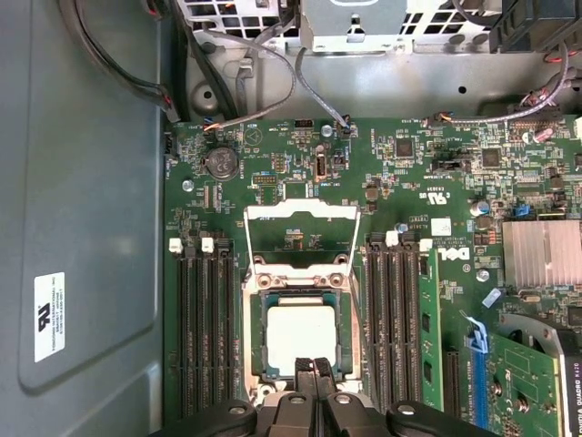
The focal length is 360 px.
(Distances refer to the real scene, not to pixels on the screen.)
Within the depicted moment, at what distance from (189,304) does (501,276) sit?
207mm

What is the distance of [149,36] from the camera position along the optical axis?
0.227 meters

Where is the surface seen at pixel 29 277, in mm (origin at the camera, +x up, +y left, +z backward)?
(-19, 90, -122)

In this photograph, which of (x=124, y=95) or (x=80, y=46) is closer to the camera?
(x=80, y=46)

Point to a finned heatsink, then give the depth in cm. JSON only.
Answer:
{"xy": [543, 251], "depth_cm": 22.5}

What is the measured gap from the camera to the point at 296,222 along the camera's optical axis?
24.1cm

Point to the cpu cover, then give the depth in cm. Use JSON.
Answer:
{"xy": [304, 206], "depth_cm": 23.6}

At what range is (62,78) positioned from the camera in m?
0.141

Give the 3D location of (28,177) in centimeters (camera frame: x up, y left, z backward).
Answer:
(1.6, 9.0, -12.2)

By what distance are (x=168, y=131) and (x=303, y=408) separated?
0.203 m

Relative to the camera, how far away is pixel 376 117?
9.64 inches

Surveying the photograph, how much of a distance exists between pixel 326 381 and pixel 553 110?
0.774 feet

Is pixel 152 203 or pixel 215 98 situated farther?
pixel 215 98

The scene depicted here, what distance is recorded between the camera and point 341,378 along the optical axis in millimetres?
229

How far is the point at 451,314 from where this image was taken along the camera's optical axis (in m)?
0.235

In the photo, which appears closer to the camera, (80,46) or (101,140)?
(80,46)

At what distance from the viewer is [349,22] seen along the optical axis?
16.4 cm

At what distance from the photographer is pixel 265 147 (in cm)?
24.5

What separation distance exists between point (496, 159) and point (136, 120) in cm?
23.1
